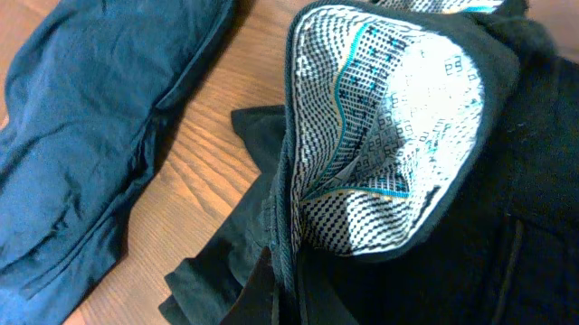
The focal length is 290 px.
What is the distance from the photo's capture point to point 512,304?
15.5 cm

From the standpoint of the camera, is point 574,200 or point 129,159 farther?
point 129,159

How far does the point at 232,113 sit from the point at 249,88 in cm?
3.2

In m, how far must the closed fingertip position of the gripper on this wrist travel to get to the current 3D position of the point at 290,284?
0.026

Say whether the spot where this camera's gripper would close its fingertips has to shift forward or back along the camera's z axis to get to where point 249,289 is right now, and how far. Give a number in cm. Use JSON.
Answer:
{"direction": "back", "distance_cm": 2.7}

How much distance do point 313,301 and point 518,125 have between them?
176mm

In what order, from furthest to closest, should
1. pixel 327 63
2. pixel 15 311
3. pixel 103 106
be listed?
1. pixel 15 311
2. pixel 103 106
3. pixel 327 63

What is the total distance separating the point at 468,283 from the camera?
165 mm

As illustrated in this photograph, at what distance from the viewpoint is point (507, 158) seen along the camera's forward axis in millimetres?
170

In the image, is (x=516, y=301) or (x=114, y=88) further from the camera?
(x=114, y=88)

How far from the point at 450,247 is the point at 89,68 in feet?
1.226

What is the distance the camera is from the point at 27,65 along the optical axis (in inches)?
14.88

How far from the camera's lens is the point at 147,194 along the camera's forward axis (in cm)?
32.8

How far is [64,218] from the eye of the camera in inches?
12.59

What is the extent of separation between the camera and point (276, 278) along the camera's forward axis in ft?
0.237

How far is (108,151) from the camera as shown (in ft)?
1.006

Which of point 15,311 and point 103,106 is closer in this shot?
point 103,106

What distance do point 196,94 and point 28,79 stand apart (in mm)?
245

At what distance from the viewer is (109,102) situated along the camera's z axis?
0.306 m

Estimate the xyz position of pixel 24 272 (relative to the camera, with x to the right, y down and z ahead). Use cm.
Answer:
(-30.7, 13.0, 34.1)

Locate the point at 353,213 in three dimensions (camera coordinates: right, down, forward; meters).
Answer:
(0.023, 0.018, 0.100)

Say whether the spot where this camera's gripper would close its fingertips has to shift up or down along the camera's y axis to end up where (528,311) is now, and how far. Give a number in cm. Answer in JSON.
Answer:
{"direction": "down", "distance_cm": 4.3}

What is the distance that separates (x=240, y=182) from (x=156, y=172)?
0.385 feet

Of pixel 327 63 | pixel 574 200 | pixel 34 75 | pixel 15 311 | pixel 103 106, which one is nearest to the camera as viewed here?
pixel 327 63

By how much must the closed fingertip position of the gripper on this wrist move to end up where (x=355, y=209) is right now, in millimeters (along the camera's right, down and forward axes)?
(24, -18, 5)

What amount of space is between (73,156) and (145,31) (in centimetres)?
15.6

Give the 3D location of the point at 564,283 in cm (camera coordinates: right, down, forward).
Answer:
(14.2, 6.2, 14.9)
